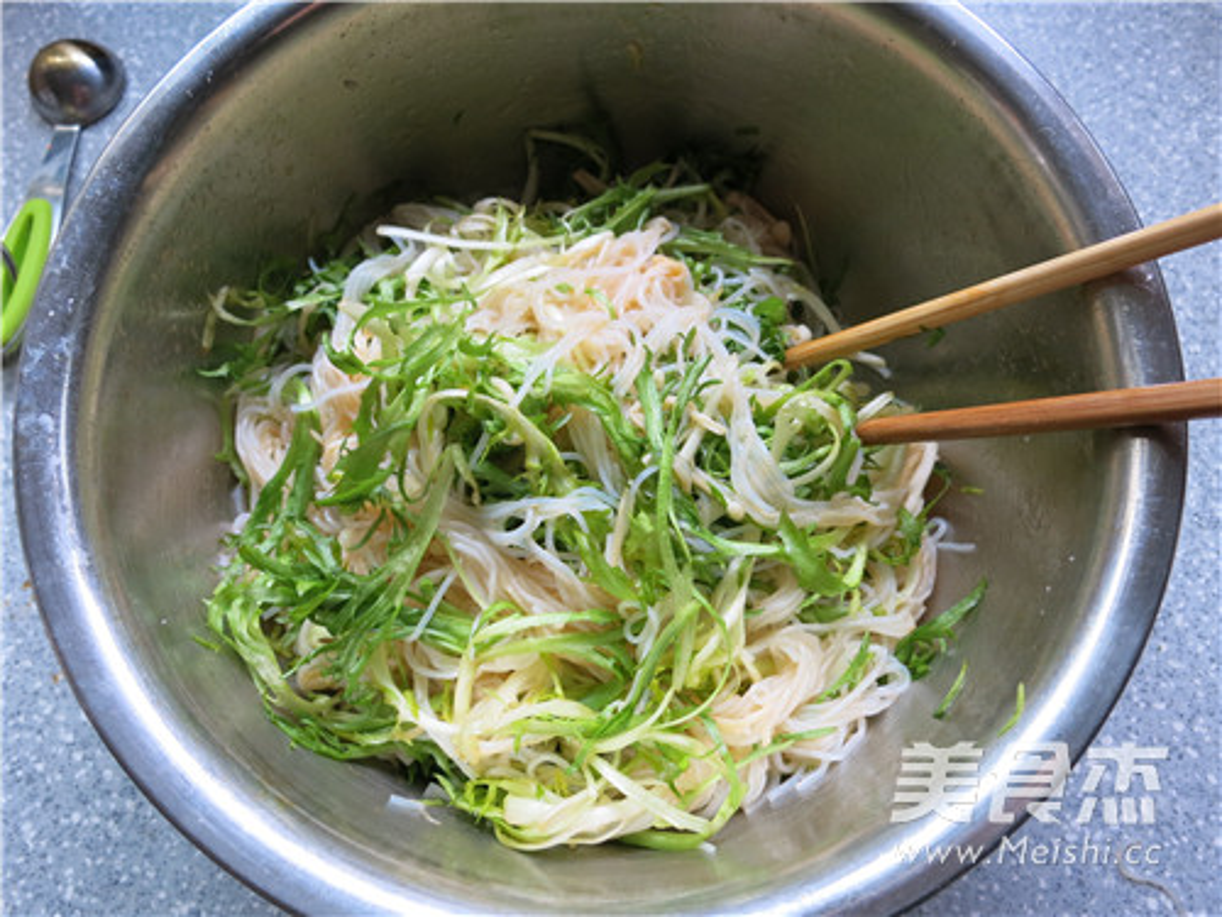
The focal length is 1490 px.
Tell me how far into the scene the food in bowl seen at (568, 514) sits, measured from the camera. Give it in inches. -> Maybe 12.8 in.
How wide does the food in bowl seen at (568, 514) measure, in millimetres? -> About 175 mm across.
